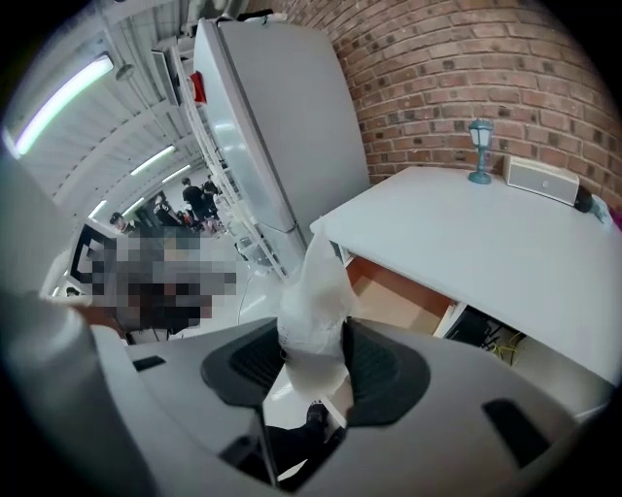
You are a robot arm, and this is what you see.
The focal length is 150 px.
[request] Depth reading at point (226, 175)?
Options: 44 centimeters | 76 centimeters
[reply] 76 centimeters
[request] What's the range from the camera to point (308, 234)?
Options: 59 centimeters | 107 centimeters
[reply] 59 centimeters
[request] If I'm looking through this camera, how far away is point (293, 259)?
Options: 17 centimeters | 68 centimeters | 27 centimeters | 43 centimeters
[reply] 68 centimeters
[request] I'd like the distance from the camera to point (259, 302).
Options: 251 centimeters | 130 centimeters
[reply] 130 centimeters
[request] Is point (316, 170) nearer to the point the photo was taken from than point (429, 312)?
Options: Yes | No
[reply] No
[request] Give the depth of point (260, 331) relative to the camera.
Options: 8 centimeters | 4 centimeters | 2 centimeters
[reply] 8 centimeters
